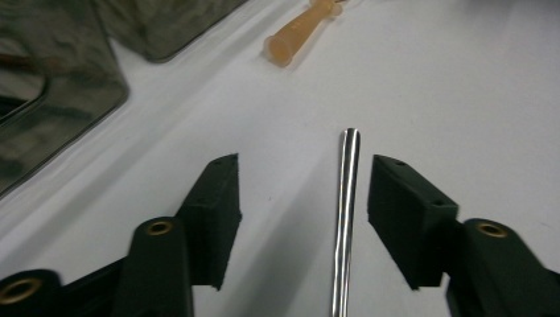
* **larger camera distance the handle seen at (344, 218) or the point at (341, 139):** the point at (341, 139)
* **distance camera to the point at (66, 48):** 11.6 cm
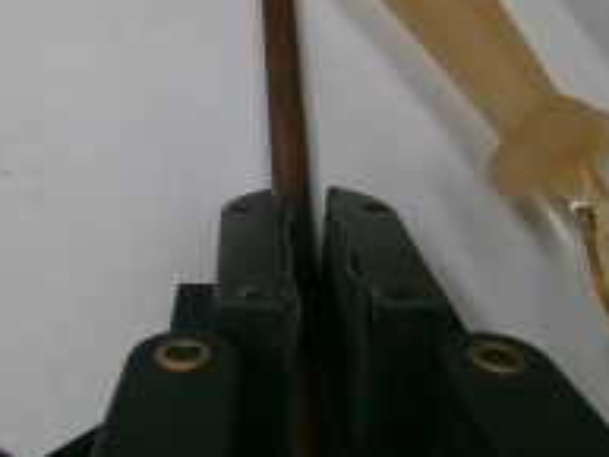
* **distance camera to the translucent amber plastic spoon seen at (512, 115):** 11.2 cm
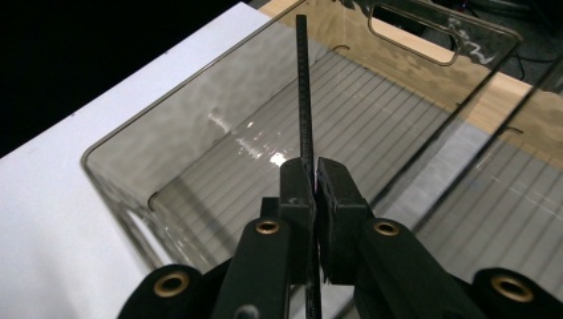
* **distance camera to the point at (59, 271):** 22.7 cm
